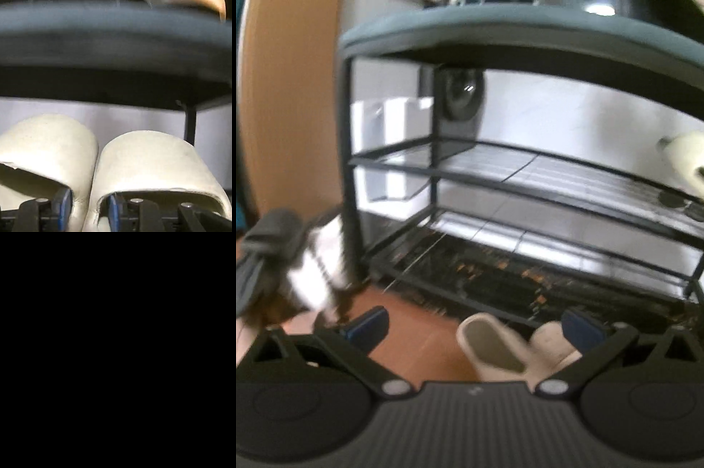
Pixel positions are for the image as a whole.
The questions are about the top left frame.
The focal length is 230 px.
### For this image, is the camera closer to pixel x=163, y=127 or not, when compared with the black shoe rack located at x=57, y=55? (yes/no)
no

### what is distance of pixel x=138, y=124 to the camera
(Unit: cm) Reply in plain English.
The camera sees pixel x=138, y=124 at a depth of 156.6 cm.

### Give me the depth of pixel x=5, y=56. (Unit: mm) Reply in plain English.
Along the camera's viewing axis, pixel x=5, y=56 is 184 mm out.

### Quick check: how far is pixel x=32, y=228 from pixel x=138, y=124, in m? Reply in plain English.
Straight-line distance, pixel x=32, y=228 to pixel x=138, y=124: 1.509 m.

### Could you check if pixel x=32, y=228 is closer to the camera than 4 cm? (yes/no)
no

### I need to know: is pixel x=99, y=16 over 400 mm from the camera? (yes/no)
no

